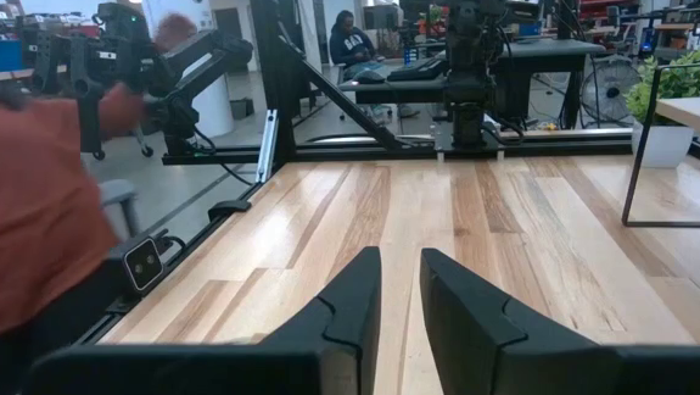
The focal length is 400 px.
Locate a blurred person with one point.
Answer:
(28,220)

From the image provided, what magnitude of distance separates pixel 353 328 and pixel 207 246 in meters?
0.40

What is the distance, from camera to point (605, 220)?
465 mm

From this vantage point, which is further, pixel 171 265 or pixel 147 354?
pixel 171 265

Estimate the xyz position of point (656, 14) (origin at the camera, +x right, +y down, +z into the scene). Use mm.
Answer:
(2525, -1509, 3117)

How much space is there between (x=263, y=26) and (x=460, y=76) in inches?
13.94

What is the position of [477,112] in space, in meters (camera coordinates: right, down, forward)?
(0.218, -0.144, 0.661)

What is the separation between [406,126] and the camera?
0.79 meters

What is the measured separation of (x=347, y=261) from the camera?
40.0 cm

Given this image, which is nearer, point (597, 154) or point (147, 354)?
point (147, 354)

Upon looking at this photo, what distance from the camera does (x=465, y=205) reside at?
0.51 m

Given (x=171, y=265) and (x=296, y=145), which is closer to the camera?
(x=171, y=265)

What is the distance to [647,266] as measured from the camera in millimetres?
379

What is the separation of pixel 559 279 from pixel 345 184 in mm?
305

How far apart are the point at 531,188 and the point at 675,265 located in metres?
0.20

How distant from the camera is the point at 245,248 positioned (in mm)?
427

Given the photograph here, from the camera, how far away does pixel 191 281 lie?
1.244ft

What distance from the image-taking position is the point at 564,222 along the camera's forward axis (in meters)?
0.46
